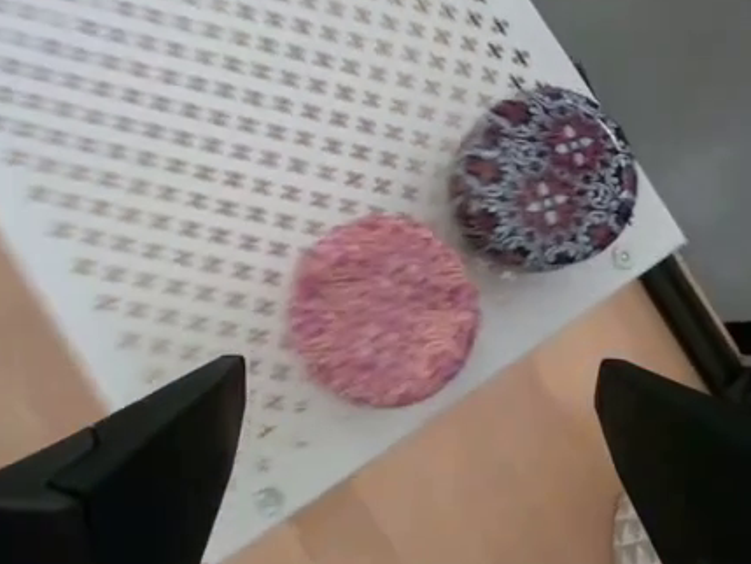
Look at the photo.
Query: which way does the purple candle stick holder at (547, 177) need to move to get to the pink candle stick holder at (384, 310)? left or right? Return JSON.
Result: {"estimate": "left"}
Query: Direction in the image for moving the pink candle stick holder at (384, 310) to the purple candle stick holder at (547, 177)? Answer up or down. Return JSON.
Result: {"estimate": "up"}
